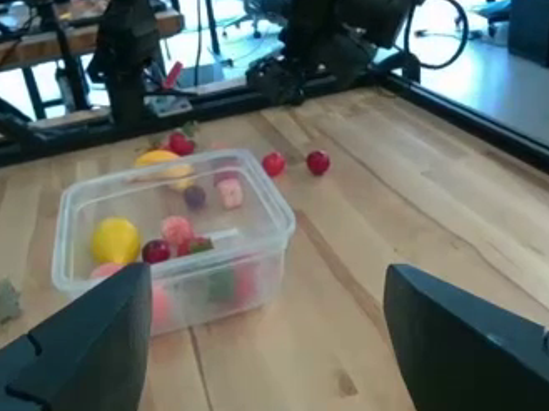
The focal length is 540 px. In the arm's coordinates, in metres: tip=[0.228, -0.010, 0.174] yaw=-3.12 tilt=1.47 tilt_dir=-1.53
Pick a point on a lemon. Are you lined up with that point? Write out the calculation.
Lemon: pixel (114, 243)
Spot straight below the gripper: below the picture
Gap right in the picture ≈ -0.129 m
Gap up in the picture ≈ 0.286 m
Picture right, in the arm's axes = (cos(yaw), sin(yaw)) = (cos(-3.12), sin(-3.12)) = (-1.000, -0.022)
Picture up, in the arm's axes = (-sin(yaw), cos(yaw)) = (0.022, -1.000)
Move = gap right × picture right + gap up × picture up = -0.129 × (-1.000, -0.022) + 0.286 × (0.022, -1.000) = (0.135, -0.283) m
Goal = tip + move = (0.228, -0.010) + (0.135, -0.283) = (0.363, -0.293) m
Length of the move = √(0.135² + (-0.283)²) = 0.314 m
Lined up (within 0.02 m)? 0.314 ≥ 0.02, so no
